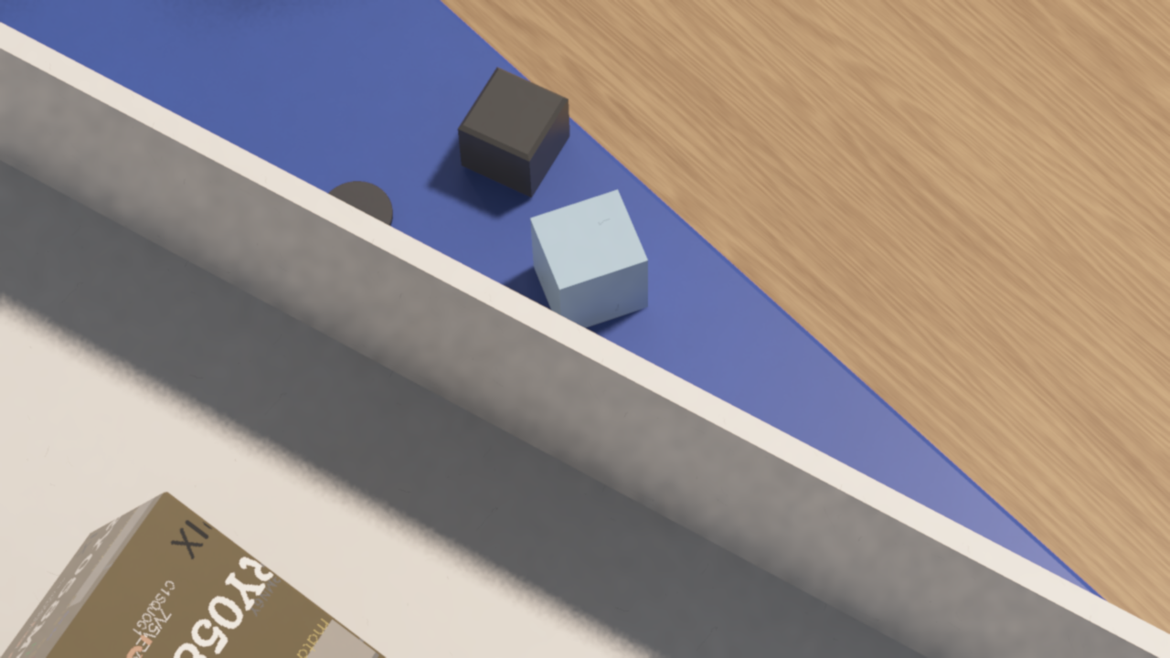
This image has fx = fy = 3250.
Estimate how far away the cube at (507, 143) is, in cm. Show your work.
Real size: about 3.0 cm
Edge pixels: (492, 179), (535, 84)
Apparent size = sqrt((535 - 492)^2 + (179 - 84)^2) = 104 px
Depth = focal length * real size / apparent size = 3250 * 3.0 / 104 = 93.8 cm
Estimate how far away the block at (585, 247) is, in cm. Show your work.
Real size: about 3.4 cm
Edge pixels: (571, 205), (609, 319)
Apparent size = sqrt((609 - 571)^2 + (319 - 205)^2) = 120 px
Depth = focal length * real size / apparent size = 3250 * 3.4 / 120 = 92.1 cm
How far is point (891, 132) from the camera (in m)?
2.010
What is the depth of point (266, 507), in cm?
86.7
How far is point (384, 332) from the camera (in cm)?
86.5
